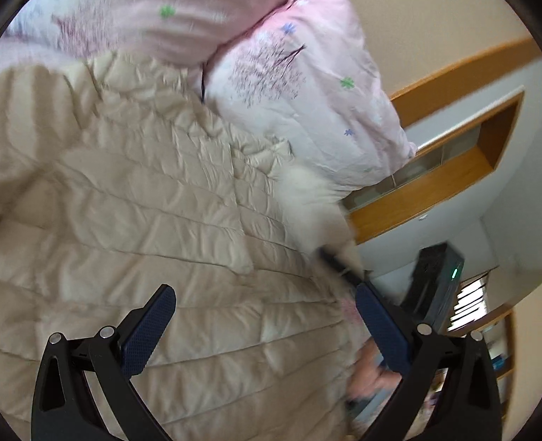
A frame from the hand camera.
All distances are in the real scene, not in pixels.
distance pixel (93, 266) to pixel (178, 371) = 96 millimetres
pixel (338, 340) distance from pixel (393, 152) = 419 millimetres
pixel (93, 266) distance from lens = 109 millimetres
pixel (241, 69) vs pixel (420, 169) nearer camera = pixel (241, 69)
